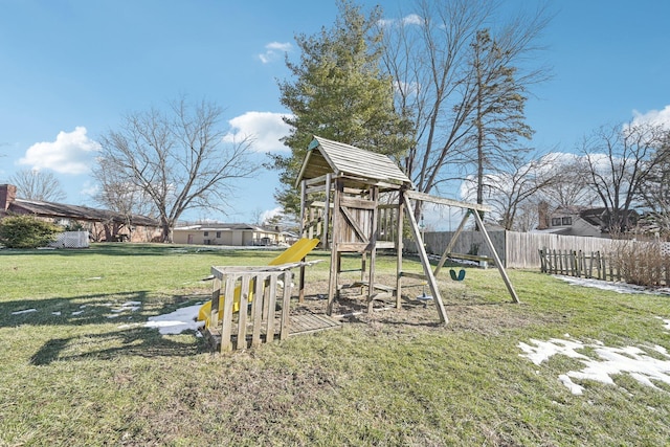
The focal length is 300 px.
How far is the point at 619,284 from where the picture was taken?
1041 centimetres

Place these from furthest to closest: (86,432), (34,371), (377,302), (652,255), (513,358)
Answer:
1. (652,255)
2. (377,302)
3. (513,358)
4. (34,371)
5. (86,432)

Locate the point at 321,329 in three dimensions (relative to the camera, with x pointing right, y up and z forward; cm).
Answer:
(-20, -163, 466)

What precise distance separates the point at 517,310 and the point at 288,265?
4929 millimetres

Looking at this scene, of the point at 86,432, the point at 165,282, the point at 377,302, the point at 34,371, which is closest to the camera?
the point at 86,432

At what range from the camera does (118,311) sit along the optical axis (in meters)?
5.32

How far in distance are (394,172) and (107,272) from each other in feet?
31.2

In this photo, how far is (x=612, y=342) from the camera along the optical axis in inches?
175

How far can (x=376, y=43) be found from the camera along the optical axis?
20.2m

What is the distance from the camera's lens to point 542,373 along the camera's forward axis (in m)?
3.35

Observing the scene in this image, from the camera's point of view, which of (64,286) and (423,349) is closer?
(423,349)

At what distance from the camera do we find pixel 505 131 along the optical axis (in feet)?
67.2

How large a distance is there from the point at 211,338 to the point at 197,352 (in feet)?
0.78

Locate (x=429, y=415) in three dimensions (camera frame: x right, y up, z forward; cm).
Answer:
(79, -159, 251)

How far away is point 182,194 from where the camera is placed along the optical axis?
3428 cm

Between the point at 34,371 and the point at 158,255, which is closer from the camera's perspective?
the point at 34,371

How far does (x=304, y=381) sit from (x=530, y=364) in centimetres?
266

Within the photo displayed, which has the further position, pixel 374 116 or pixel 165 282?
pixel 374 116

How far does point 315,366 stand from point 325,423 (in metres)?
0.98

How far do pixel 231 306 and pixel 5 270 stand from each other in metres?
10.8

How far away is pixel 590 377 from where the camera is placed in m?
3.31

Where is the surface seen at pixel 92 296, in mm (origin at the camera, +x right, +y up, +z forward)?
(-5054, -1528, 6293)

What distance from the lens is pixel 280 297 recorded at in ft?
22.7
